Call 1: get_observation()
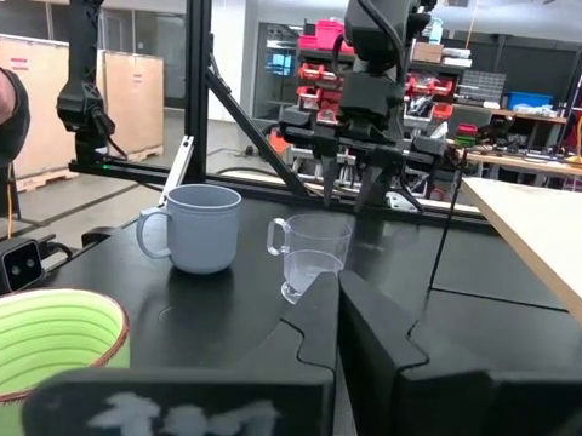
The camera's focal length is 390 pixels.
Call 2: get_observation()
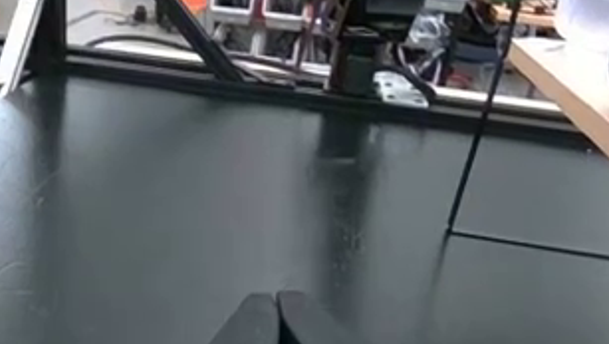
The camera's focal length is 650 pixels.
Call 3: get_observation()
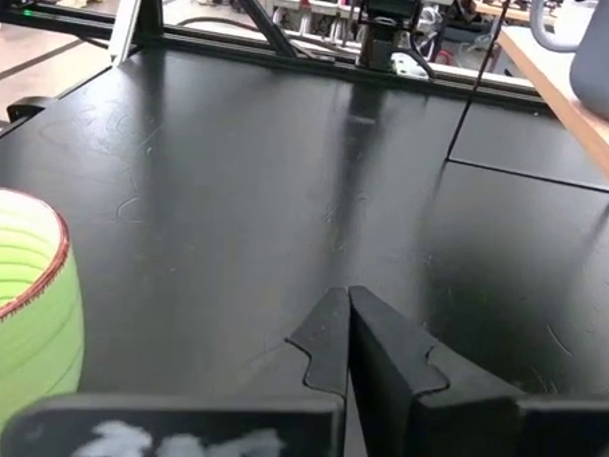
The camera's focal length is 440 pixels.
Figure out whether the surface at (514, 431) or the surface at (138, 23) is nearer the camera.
The surface at (514, 431).
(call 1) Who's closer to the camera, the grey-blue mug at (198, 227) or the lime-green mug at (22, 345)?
The lime-green mug.
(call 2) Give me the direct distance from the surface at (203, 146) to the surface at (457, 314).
About 28.6 centimeters.
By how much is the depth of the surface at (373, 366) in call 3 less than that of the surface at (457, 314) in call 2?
31.9 centimeters.
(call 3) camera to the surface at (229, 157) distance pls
About 44.0 centimeters.
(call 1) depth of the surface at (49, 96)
About 310.5 centimeters.
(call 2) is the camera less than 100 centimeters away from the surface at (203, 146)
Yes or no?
Yes.
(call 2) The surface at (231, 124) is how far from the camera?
About 65.4 centimeters.
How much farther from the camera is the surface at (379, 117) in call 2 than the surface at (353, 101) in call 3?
12.4 centimeters.
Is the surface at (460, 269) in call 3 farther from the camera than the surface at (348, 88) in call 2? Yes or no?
No.
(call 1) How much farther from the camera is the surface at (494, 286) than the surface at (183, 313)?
About 10.8 centimeters.
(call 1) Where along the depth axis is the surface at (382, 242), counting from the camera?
About 61.3 centimeters.
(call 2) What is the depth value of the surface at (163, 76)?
About 74.2 centimeters.
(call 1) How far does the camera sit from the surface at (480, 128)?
About 273.7 centimeters.
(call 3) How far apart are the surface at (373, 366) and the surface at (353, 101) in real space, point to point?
About 56.4 centimeters.
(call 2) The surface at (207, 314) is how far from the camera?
About 35.7 centimeters.
